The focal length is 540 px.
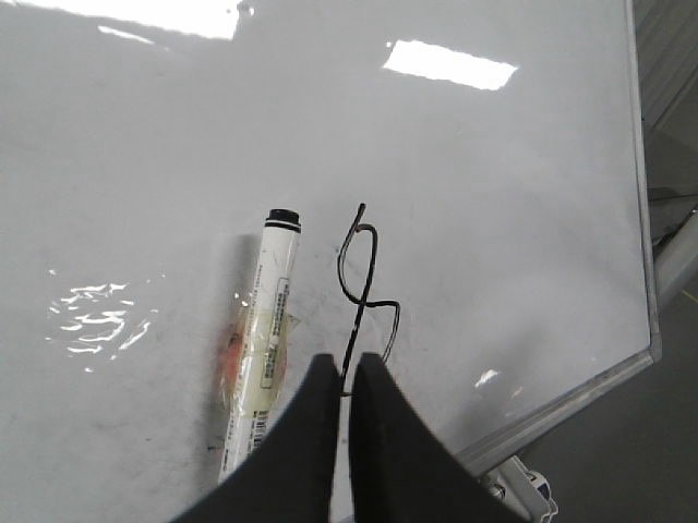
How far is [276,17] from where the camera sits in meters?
0.257

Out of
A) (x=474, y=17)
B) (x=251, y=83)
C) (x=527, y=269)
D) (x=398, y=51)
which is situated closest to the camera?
(x=251, y=83)

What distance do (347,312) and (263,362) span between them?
77 millimetres

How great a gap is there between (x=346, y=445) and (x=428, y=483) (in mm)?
38

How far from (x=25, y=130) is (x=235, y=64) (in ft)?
0.300

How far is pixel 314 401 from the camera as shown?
0.090 m

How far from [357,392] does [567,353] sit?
0.412 m

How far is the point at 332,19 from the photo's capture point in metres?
0.281

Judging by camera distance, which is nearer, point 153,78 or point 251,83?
point 153,78

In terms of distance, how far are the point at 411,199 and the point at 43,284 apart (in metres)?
0.201

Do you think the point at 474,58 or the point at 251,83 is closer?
the point at 251,83

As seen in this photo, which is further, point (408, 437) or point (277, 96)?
point (277, 96)

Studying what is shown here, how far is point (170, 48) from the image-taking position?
0.219 meters

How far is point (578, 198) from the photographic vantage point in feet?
1.593

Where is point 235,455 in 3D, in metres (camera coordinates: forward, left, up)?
(0.206, 0.044, -0.082)

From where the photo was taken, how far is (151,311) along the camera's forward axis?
208 millimetres

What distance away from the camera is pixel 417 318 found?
32.0 cm

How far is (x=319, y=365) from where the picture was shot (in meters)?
0.105

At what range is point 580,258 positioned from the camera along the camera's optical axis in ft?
1.592

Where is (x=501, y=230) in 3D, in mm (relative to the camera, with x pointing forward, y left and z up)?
(392, -110, 7)

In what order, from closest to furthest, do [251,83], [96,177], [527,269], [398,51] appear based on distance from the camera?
[96,177] < [251,83] < [398,51] < [527,269]

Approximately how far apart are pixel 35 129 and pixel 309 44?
136 mm

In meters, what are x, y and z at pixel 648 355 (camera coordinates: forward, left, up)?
(0.587, -0.323, -0.125)
